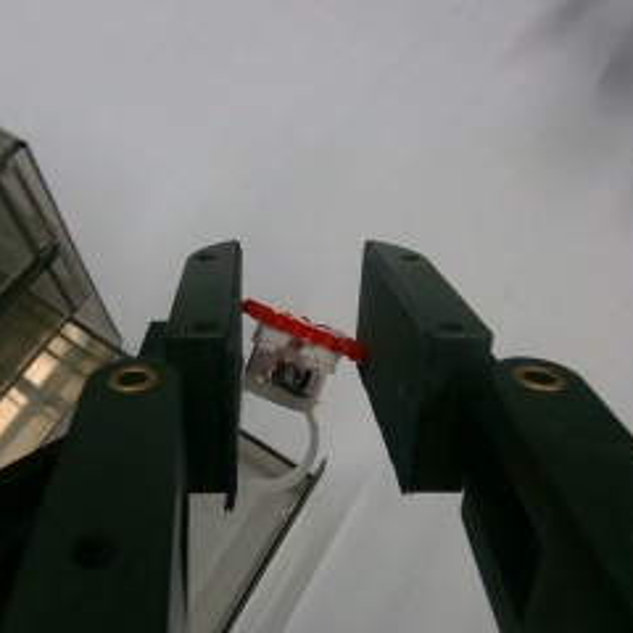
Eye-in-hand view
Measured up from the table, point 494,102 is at 0.0 centimetres.
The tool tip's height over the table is 9.8 centimetres.
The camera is 19.3 centimetres above the table.
